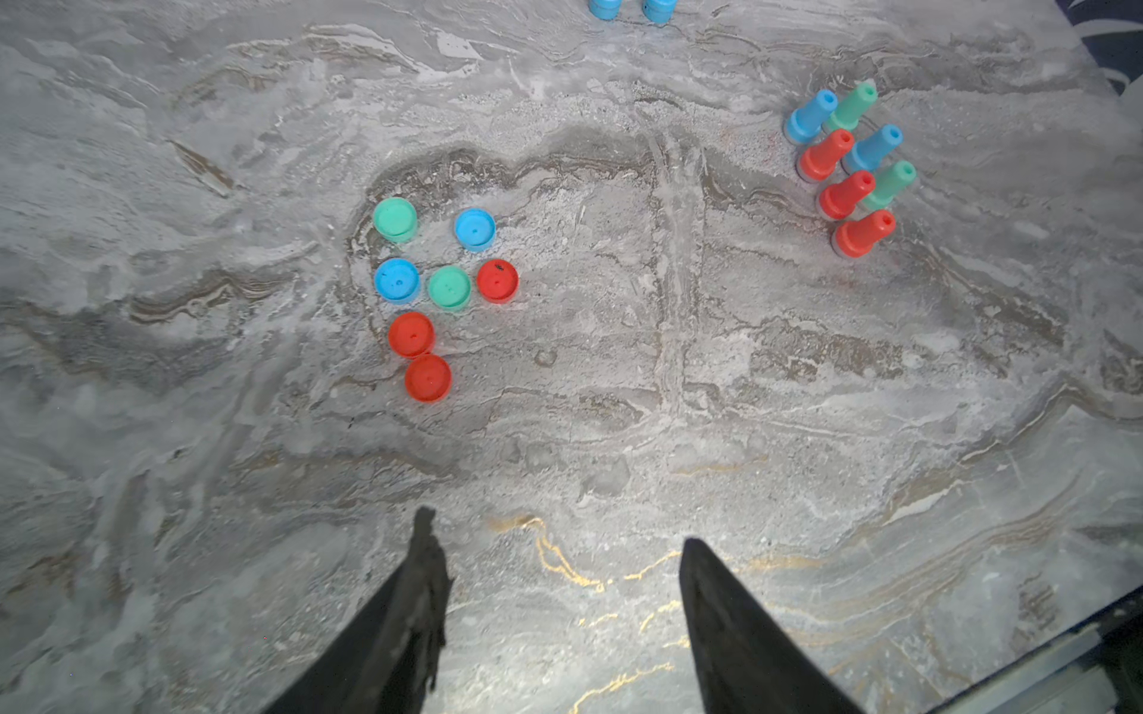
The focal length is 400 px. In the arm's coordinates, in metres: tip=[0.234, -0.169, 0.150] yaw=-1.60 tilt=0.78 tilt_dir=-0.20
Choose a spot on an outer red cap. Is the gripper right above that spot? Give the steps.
Outer red cap: at (426, 373)
Going straight down, the gripper lands at: (522, 506)
Error right in the picture ~ -0.058 m
Error up in the picture ~ 0.070 m
Picture right, in the arm's axes = (cos(yaw), sin(yaw)) = (cos(-1.60), sin(-1.60)) = (-0.029, -1.000)
Picture up, in the arm's axes = (-sin(yaw), cos(yaw)) = (1.000, -0.029)
Move = error right * picture right + error up * picture up = -0.058 * (-0.029, -1.000) + 0.070 * (1.000, -0.029) = (0.072, 0.056) m
New position = tip + move = (0.234, -0.169) + (0.072, 0.056) = (0.306, -0.113) m
Distance to move = sqrt(0.072**2 + 0.056**2) = 0.091 m
Lined up (within 0.02 m)? 0.091 >= 0.02, so no
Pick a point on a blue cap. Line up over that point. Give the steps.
Blue cap: at (399, 278)
Going straight down, the gripper lands at: (522, 506)
Error right in the picture ~ -0.080 m
Error up in the picture ~ 0.126 m
Picture right, in the arm's axes = (cos(yaw), sin(yaw)) = (cos(-1.60), sin(-1.60)) = (-0.029, -1.000)
Picture up, in the arm's axes = (-sin(yaw), cos(yaw)) = (1.000, -0.029)
Move = error right * picture right + error up * picture up = -0.080 * (-0.029, -1.000) + 0.126 * (1.000, -0.029) = (0.128, 0.076) m
New position = tip + move = (0.234, -0.169) + (0.128, 0.076) = (0.362, -0.093) m
Distance to move = sqrt(0.128**2 + 0.076**2) = 0.149 m
Lined up before the move (within 0.02 m)? 0.149 >= 0.02, so no
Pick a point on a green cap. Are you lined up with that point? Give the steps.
Green cap: at (843, 120)
Going straight down, the gripper lands at: (522, 506)
Error right in the picture ~ 0.245 m
Error up in the picture ~ 0.263 m
Picture right, in the arm's axes = (cos(yaw), sin(yaw)) = (cos(-1.60), sin(-1.60)) = (-0.029, -1.000)
Picture up, in the arm's axes = (-sin(yaw), cos(yaw)) = (1.000, -0.029)
Move = error right * picture right + error up * picture up = 0.245 * (-0.029, -1.000) + 0.263 * (1.000, -0.029) = (0.256, -0.253) m
New position = tip + move = (0.234, -0.169) + (0.256, -0.253) = (0.490, -0.422) m
Distance to move = sqrt(0.256**2 + (-0.253)**2) = 0.360 m
Lined up (within 0.02 m)? 0.360 >= 0.02, so no
